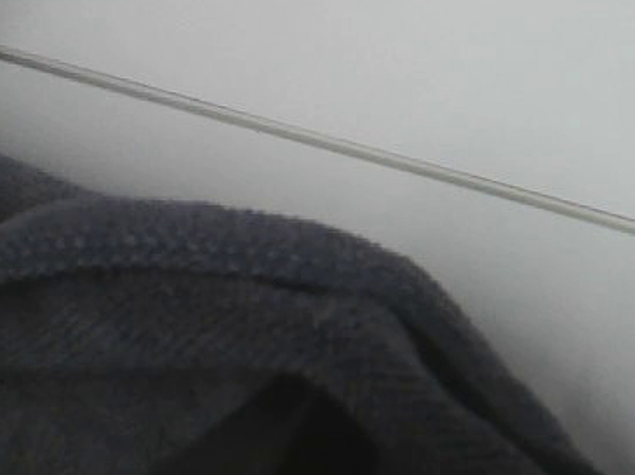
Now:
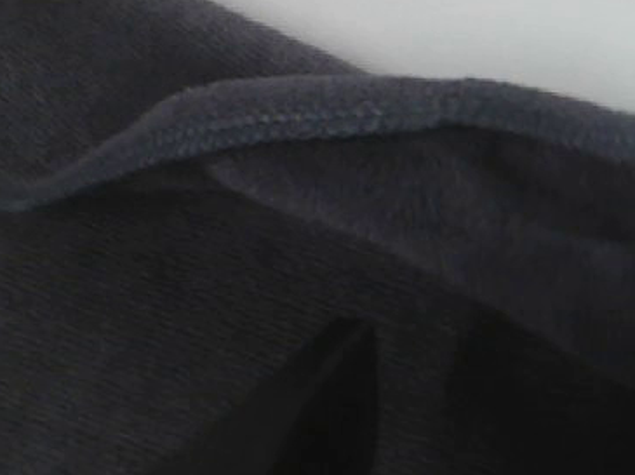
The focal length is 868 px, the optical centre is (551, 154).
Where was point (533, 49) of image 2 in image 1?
[453, 267]
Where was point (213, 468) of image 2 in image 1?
on the gripper
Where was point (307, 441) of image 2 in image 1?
on the gripper
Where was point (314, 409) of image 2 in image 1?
on the gripper
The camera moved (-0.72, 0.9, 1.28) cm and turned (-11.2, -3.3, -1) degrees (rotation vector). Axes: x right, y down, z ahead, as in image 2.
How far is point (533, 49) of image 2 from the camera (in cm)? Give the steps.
Same point in image 1: (453, 267)
Lens distortion: small
Corrected for the turn = (453, 267) rotated by (11.2, 3.3, 1) degrees = (503, 95)
Shift in y = 95 - 49 = 46 px
Pixels from centre = 95 - 154 = -59 px
Depth = (focal length * move down - pixels from centre * move ahead) / shift = (868 * 0.9 - (-59) * 1.28) / 46 = (781.2 - (-75.52)) / 46 = 856.72 / 46 = 18.6 cm
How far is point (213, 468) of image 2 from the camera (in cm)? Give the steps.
Same point in image 1: it moves with the camera, so can't triangulate
Depth by eye ~ 7.9 cm
